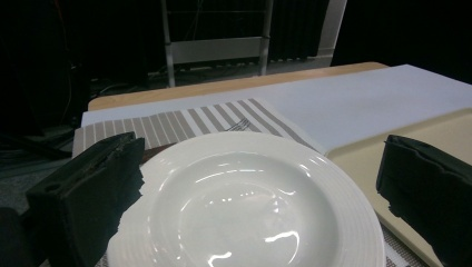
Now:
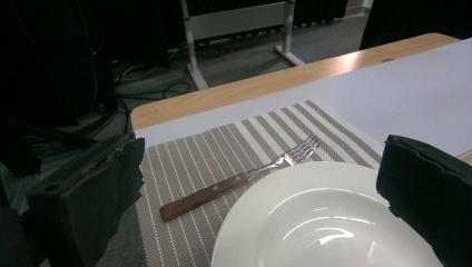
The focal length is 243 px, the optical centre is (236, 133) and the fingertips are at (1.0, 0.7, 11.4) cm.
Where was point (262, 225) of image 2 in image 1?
[177, 174]
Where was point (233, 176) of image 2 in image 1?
[166, 144]
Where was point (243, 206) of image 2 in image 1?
[162, 157]
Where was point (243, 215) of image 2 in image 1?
[160, 164]
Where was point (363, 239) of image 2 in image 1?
[271, 195]
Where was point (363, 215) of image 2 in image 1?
[273, 174]
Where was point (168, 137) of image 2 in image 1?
[117, 117]
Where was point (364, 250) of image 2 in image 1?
[269, 202]
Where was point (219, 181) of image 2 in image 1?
[153, 147]
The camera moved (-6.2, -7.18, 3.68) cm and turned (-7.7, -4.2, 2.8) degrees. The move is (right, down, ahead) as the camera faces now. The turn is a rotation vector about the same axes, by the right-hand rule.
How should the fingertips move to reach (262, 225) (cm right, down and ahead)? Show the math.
In image 1: (177, 174)
Lens distortion: small
With the camera's turn undone = (177, 174) rotated by (7.7, 4.2, -2.8) degrees = (197, 143)
Disparity in y = 143 − 225 = -82 px
Pixels from centre = 143 − 133 = 10 px
Depth = (focal length × move down − pixels from centre × move ahead) / disparity = (243 × (-7.18) − 10 × 3.68) / (-82) = (-1744.74 − 36.8) / (-82) = -1781.54 / (-82) = 21.7 cm
Right of the camera = (x − centre x) × depth / focal length = (262 − 236) × 21.7 / 243 = 2.3 cm
Down from the camera = (y − centre y) × depth / focal length = (225 − 133) × 21.7 / 243 = 8.2 cm
From the fingertips = (right, down, depth) − fingertips = (2.3, 8.2, 21.7) − (1.0, 0.7, 11.4) = (1.3, 7.5, 10.3) cm
Would the fingertips close on that exact spot? no
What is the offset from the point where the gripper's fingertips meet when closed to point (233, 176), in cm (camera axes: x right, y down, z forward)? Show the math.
In image 1: (166, 144)
Lens distortion: small
With the camera's turn undone = (166, 144) rotated by (7.7, 4.2, -2.8) degrees = (185, 114)
Disparity in y = 114 − 176 = -62 px
Pixels from centre = 114 − 133 = -19 px
Depth = (focal length × move down − pixels from centre × move ahead) / disparity = (243 × (-7.18) − (-19) × 3.68) / (-62) = (-1744.74 − (-69.92)) / (-62) = -1674.82 / (-62) = 27.0 cm
Right of the camera = (x − centre x) × depth / focal length = (233 − 236) × 27.0 / 243 = -0.3 cm
Down from the camera = (y − centre y) × depth / focal length = (176 − 133) × 27.0 / 243 = 4.8 cm
From the fingertips = (right, down, depth) − fingertips = (-0.3, 4.8, 27.0) − (1.0, 0.7, 11.4) = (-1.3, 4.1, 15.6) cm
Would the fingertips close on that exact spot? no
